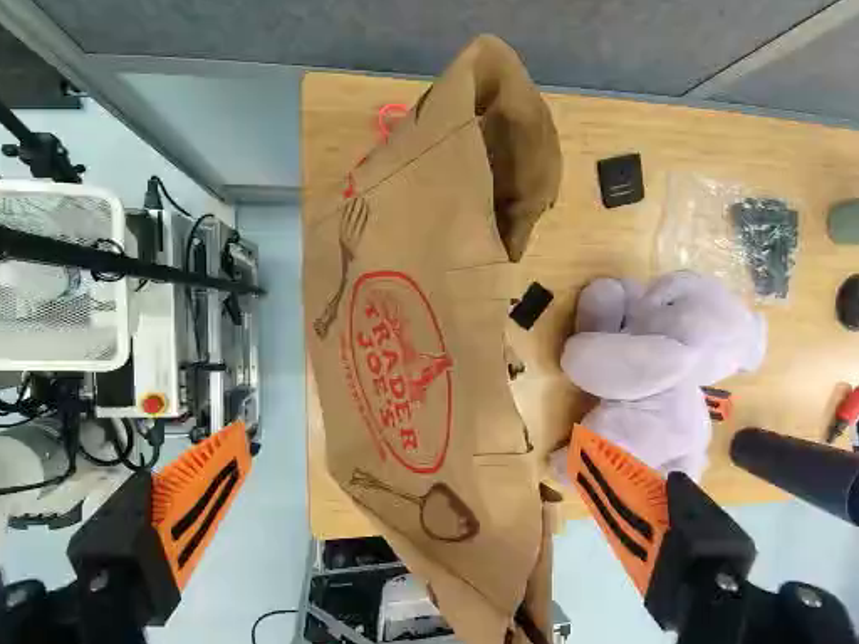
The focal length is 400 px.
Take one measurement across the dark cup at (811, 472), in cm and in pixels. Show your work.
Actual size: about 7.9 cm
Opposite edges: (803, 499), (821, 443)
Size in pixels = sqrt((821 - 803)^2 + (499 - 443)^2) = 59 px
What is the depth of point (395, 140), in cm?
26.7
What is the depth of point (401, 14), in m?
0.438
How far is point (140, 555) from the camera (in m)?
0.108
